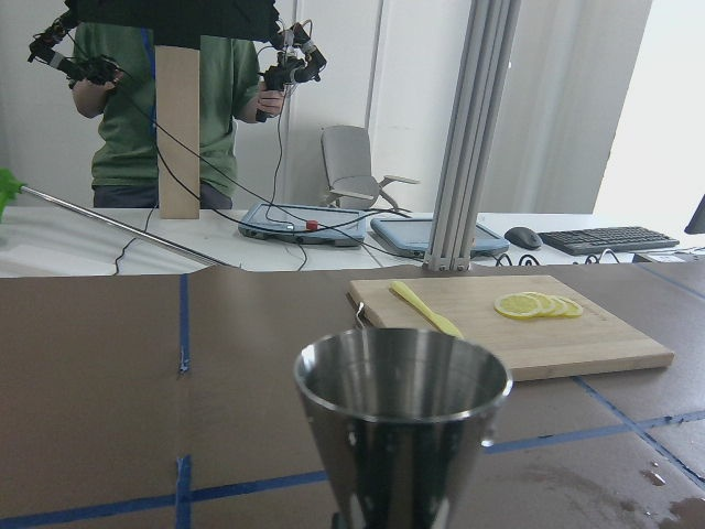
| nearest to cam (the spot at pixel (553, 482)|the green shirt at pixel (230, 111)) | spot at pixel (553, 482) |
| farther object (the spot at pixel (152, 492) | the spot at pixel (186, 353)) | spot at pixel (186, 353) |
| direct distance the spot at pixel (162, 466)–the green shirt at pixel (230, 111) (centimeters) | 137 |
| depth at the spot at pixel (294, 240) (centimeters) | 117 |
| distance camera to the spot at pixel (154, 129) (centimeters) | 121 |
